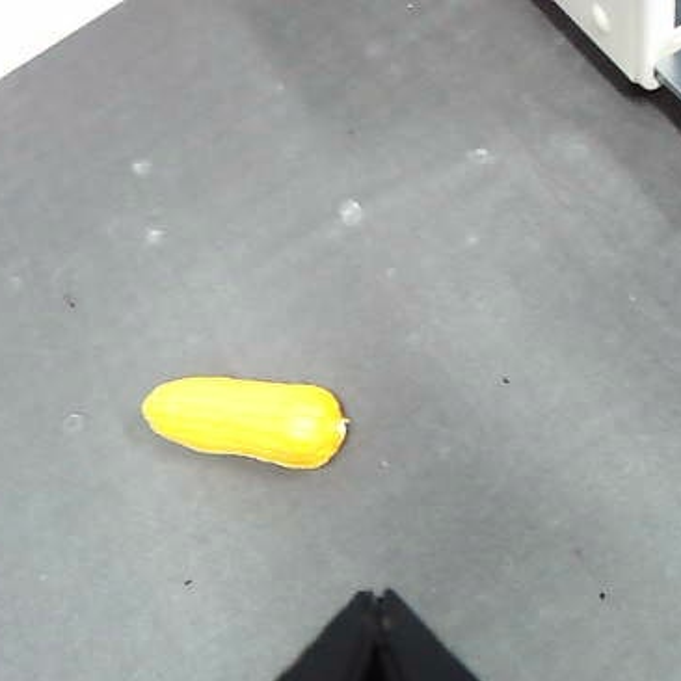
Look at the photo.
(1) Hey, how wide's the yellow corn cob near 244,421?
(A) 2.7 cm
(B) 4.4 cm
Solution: (B) 4.4 cm
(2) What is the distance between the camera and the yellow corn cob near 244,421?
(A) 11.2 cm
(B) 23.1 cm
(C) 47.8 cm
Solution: (C) 47.8 cm
